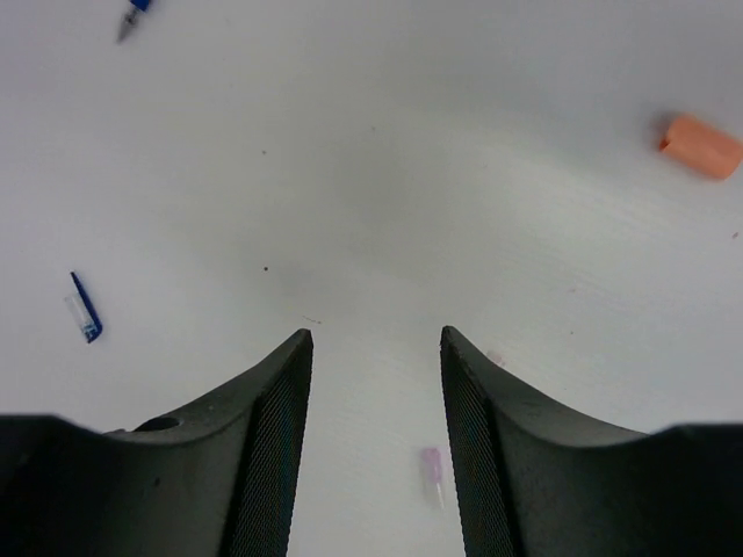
Q: lateral offset of the blue pen at [124, 29] from the end effector's fingertips.
15.9 centimeters left
With 10 centimeters more along my pointing direction, would I still be short of the blue pen at [124, 29]? True or false?
True
